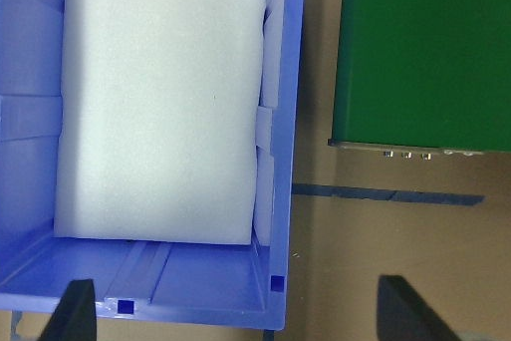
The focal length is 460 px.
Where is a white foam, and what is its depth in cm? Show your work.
Pixel: (164, 16)
Endpoints: (62, 86), (258, 95)
Size in pixels = √((258 − 62)² + (95 − 86)²) = 196 px
Physical size ≈ 16.4 cm
Depth = focal length × physical size / size in pixels = 460 × 16.4 / 196 = 38.5 cm
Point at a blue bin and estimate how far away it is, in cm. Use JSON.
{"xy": [146, 280], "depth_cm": 32.1}
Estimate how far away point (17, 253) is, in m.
0.328
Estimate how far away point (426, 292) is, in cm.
40.9
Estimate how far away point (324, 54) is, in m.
0.409
